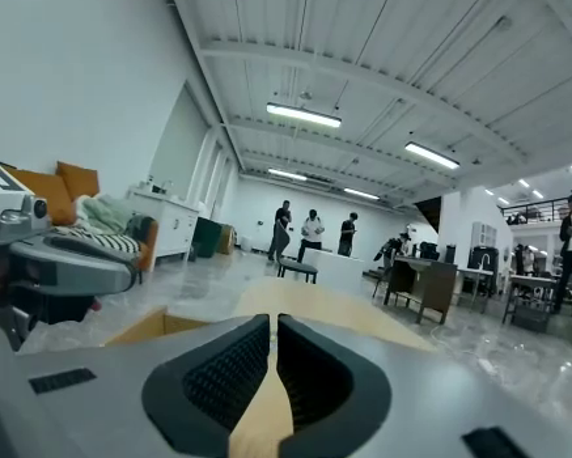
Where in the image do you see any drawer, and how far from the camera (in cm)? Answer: 160,326, 41 cm
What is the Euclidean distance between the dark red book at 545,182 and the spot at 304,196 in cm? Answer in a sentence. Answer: I can't answer that: there isn't a dark red book in the photo.
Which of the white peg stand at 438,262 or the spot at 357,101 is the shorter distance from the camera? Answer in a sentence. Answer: I can't spot any white peg stand.
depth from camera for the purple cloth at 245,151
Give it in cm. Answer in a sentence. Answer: No purple cloth in view, so I can't say.
